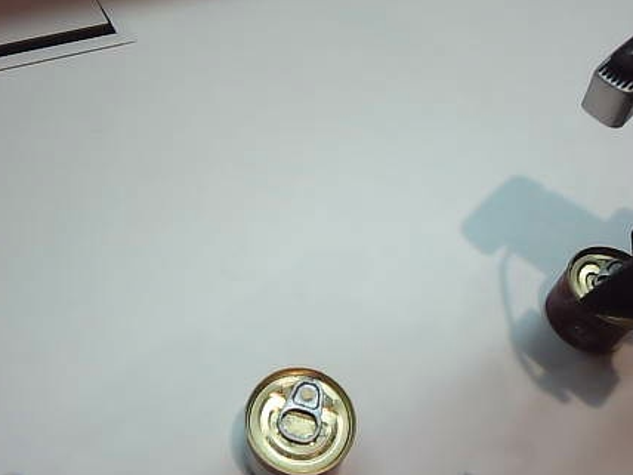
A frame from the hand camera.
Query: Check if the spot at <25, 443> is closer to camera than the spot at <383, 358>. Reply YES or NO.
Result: YES
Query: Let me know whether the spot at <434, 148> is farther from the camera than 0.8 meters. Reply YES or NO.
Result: NO
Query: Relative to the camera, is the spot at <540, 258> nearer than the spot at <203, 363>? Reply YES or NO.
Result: NO
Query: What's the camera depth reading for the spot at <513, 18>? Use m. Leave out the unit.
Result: 0.633
